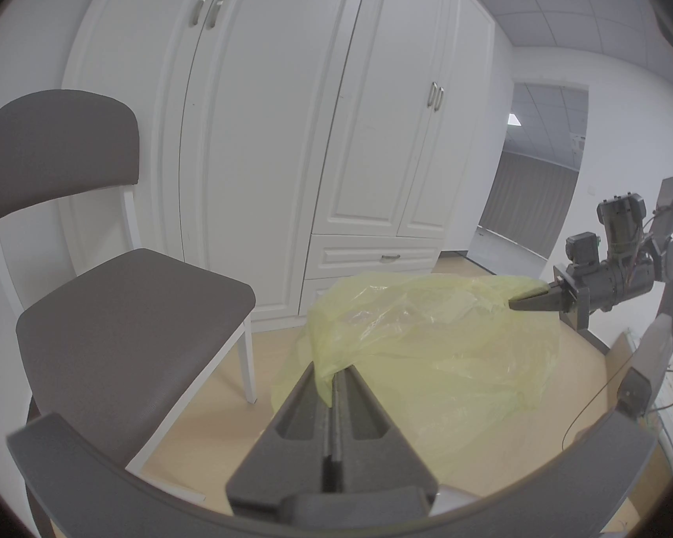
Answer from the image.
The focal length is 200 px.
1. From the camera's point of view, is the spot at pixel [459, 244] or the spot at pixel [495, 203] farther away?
The spot at pixel [495, 203].
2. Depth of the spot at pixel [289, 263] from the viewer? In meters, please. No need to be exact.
Around 0.7 m.
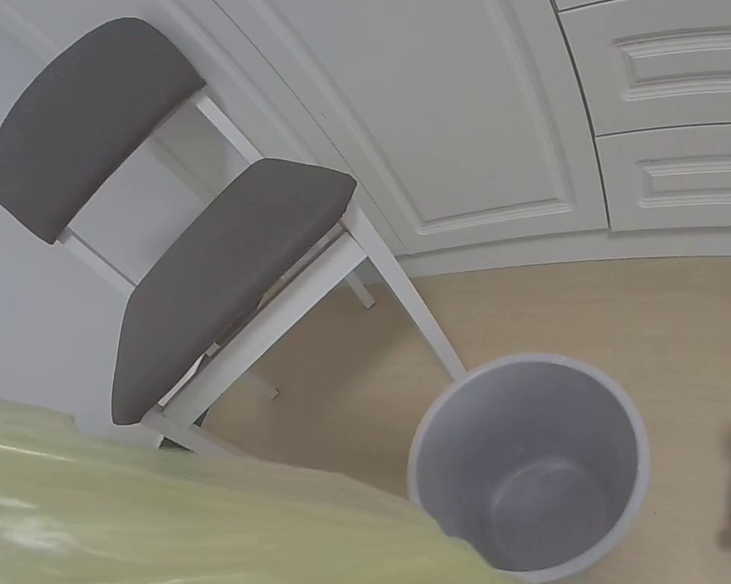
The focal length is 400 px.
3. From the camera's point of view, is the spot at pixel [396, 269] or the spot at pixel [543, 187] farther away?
The spot at pixel [543, 187].
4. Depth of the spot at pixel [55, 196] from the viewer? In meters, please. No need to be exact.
Around 0.6 m.
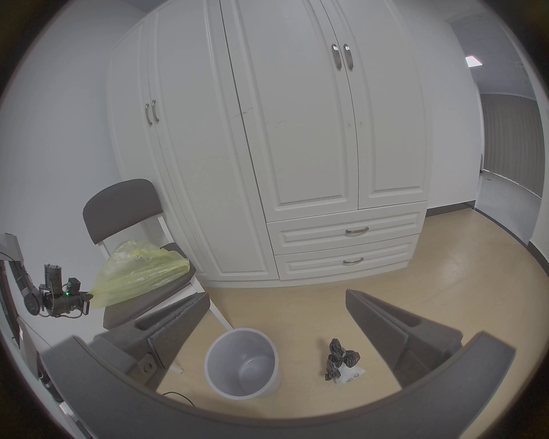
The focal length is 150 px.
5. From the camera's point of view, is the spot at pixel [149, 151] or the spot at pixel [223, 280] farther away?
The spot at pixel [223, 280].
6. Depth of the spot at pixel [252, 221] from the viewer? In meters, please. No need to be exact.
Around 0.6 m.
